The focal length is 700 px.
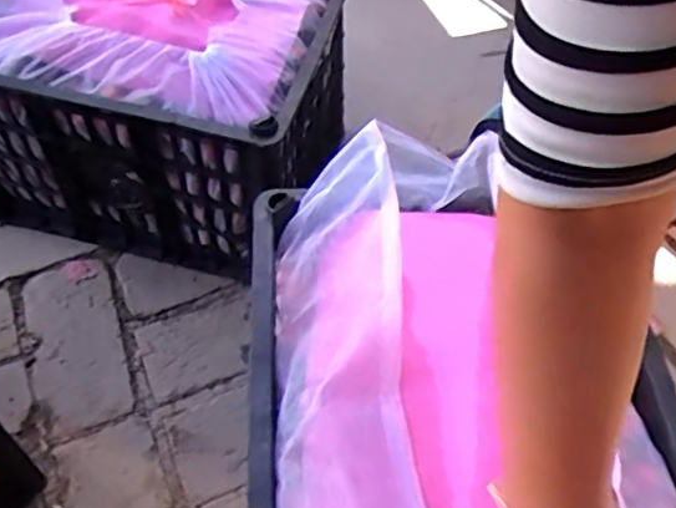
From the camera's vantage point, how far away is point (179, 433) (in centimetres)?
82.6

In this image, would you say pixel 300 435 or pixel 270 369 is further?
pixel 270 369

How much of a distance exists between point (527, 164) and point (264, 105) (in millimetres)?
526

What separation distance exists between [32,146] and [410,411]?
1.919ft

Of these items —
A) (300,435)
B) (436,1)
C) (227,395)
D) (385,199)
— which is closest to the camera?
(300,435)

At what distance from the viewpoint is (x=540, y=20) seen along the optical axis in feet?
0.90

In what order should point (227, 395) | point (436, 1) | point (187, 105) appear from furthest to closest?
point (436, 1) > point (227, 395) > point (187, 105)

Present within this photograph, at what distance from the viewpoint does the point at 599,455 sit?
356 millimetres

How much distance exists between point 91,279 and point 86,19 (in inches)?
13.33

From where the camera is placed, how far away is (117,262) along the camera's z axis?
951 millimetres

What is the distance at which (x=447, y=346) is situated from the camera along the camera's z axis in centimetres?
58.3

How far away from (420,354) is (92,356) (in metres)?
0.48

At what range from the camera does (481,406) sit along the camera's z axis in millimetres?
563

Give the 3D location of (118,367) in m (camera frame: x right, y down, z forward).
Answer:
(-0.273, 0.141, 0.872)

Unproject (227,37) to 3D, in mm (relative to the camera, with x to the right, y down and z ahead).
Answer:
(-129, -251, 795)

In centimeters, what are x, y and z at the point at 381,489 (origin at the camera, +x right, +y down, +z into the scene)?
(3.0, 16.5, 49.7)

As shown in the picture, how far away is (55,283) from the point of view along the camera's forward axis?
928 mm

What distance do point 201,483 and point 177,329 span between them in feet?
0.66

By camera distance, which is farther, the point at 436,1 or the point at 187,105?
the point at 436,1

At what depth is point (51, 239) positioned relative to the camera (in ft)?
3.22

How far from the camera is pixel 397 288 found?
0.58 m

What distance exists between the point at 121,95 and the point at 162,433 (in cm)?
39.3

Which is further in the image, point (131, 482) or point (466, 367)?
point (131, 482)
